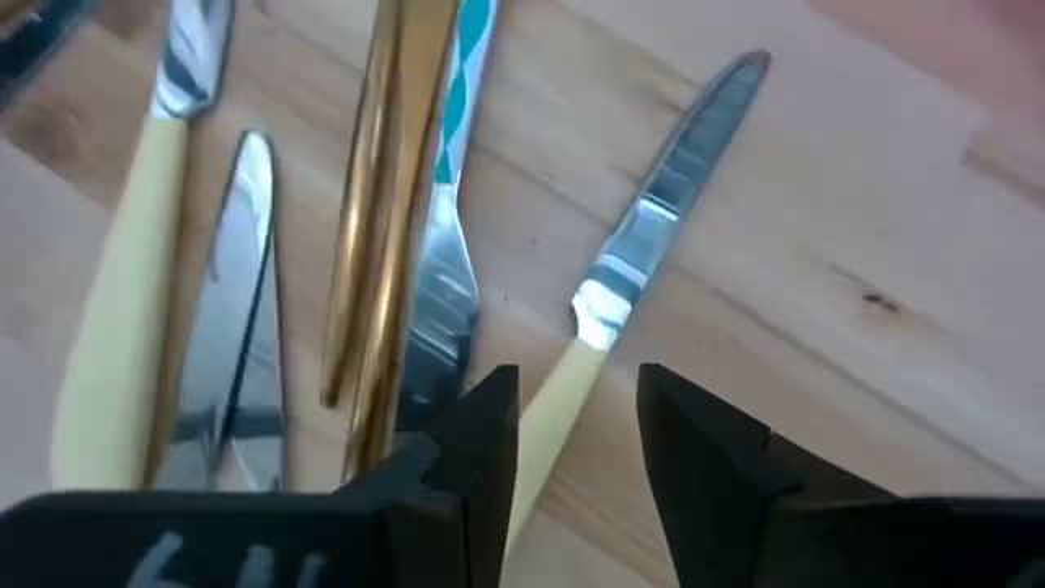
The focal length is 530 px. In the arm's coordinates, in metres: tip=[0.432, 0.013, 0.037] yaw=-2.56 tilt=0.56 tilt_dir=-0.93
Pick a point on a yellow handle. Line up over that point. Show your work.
Yellow handle: pixel (106, 394)
Where the gripper would land: (571, 391)
Error right in the picture ≈ -0.130 m
Error up in the picture ≈ -0.002 m
Picture right, in the arm's axes = (cos(yaw), sin(yaw)) = (cos(-2.56), sin(-2.56)) = (-0.836, -0.549)
Picture up, in the arm's axes = (-sin(yaw), cos(yaw)) = (0.549, -0.836)
Move = error right * picture right + error up * picture up = -0.130 * (-0.836, -0.549) + (-0.002) * (0.549, -0.836) = (0.108, 0.073) m
Target = tip + move = (0.432, 0.013) + (0.108, 0.073) = (0.540, 0.086) m
Distance to move = sqrt(0.108^2 + 0.073^2) = 0.130 m
Already lined up (within 0.02 m)? 0.130 >= 0.02, so no
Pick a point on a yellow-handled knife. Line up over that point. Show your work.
Yellow-handled knife: pixel (632, 252)
Where the gripper would land: (571, 391)
Error right in the picture ≈ 0.018 m
Error up in the picture ≈ 0.040 m
Picture right, in the arm's axes = (cos(yaw), sin(yaw)) = (cos(-2.56), sin(-2.56)) = (-0.836, -0.549)
Picture up, in the arm's axes = (-sin(yaw), cos(yaw)) = (0.549, -0.836)
Move = error right * picture right + error up * picture up = 0.018 * (-0.836, -0.549) + 0.040 * (0.549, -0.836) = (0.007, -0.043) m
Target = tip + move = (0.432, 0.013) + (0.007, -0.043) = (0.439, -0.030) m
Distance to move = sqrt(0.007^2 + (-0.043)^2) = 0.044 m
Already lined up (within 0.02 m)? 0.044 >= 0.02, so no
